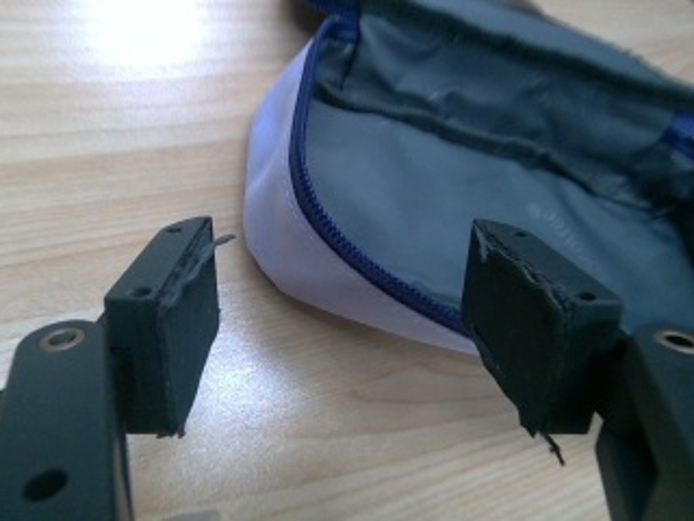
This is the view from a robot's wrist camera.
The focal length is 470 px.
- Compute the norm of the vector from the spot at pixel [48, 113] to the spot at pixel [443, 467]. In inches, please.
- Straight line: 6.7 in.
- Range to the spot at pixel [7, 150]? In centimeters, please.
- About 13.9 cm.
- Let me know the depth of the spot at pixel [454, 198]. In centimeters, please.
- Looks like 19.2 cm.
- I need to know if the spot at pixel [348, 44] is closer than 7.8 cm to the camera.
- No.
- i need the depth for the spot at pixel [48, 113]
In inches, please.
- Its depth is about 5.9 in.
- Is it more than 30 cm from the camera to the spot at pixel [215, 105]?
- No.
